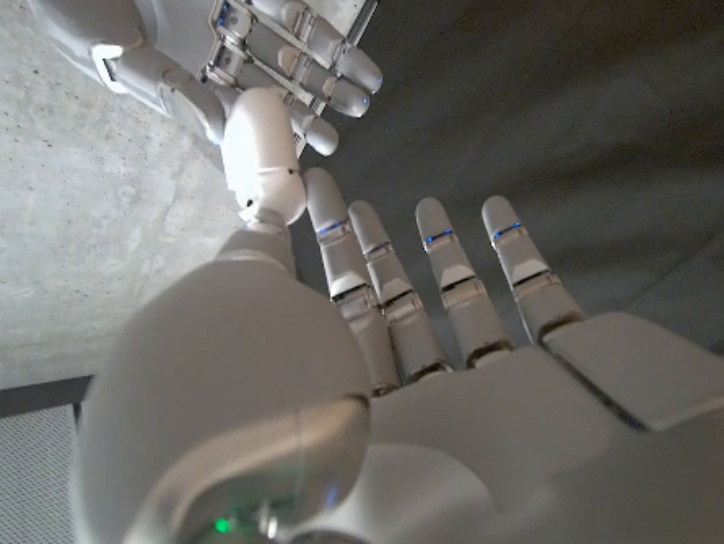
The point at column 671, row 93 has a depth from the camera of 377 millimetres.
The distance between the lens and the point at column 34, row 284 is 901 millimetres.
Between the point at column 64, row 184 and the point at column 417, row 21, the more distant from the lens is the point at column 64, row 184.
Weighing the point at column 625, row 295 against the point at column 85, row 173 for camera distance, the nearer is the point at column 625, row 295.
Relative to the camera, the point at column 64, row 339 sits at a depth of 1062 millimetres.
